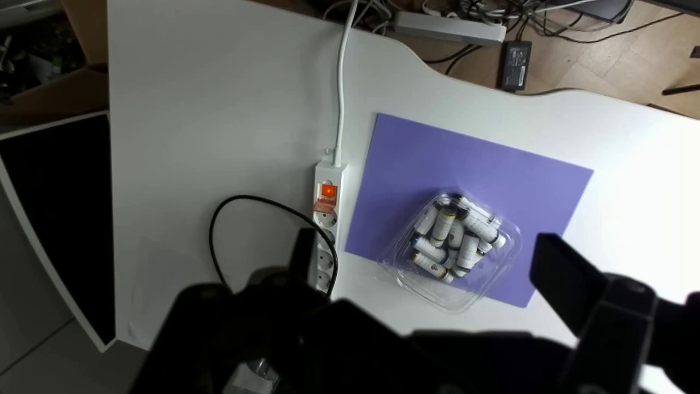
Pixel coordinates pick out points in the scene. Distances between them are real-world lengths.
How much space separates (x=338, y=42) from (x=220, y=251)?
0.453 m

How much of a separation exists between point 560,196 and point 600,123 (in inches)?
4.57

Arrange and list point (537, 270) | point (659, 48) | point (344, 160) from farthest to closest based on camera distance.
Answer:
point (659, 48) → point (344, 160) → point (537, 270)

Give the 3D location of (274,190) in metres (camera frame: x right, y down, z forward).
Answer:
(-0.136, -0.016, 0.707)

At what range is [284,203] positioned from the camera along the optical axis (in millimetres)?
715

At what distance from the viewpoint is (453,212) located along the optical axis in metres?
0.607

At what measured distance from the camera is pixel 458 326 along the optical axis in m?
0.732

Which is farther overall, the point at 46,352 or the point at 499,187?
the point at 46,352

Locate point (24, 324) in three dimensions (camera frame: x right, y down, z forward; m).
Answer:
(-0.681, 0.261, 0.835)

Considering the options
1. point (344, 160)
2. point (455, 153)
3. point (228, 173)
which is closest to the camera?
point (455, 153)

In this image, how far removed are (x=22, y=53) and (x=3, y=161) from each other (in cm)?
105.7

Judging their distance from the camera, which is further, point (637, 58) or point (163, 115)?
point (637, 58)

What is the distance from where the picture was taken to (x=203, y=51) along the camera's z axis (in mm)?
639

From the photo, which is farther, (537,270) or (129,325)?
(129,325)

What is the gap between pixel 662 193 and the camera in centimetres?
57.3

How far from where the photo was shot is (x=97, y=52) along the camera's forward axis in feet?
3.563

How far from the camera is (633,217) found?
59.4 cm

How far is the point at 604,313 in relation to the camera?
9.5 cm

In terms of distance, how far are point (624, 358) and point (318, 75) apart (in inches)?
23.17

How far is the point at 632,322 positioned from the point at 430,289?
2.094ft

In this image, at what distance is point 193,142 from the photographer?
706mm

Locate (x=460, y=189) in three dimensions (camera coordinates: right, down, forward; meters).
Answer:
(0.170, -0.016, 0.633)

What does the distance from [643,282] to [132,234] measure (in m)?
0.926
